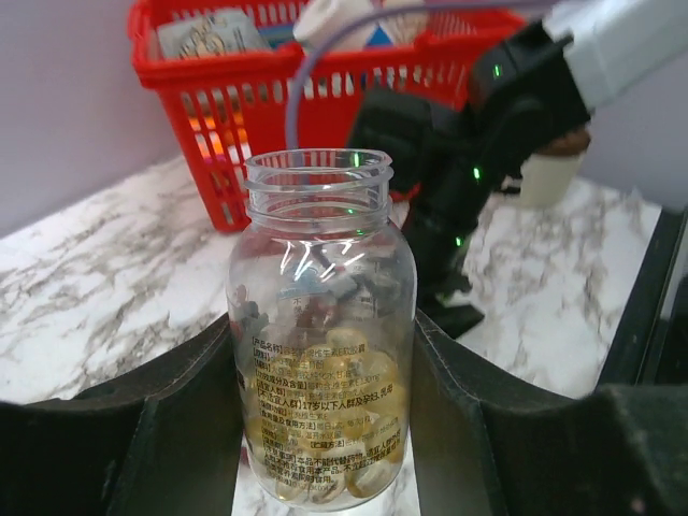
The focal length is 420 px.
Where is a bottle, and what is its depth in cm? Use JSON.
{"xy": [320, 282], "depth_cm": 9.2}
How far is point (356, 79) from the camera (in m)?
0.453
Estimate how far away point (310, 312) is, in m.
0.093
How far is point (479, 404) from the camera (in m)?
0.064
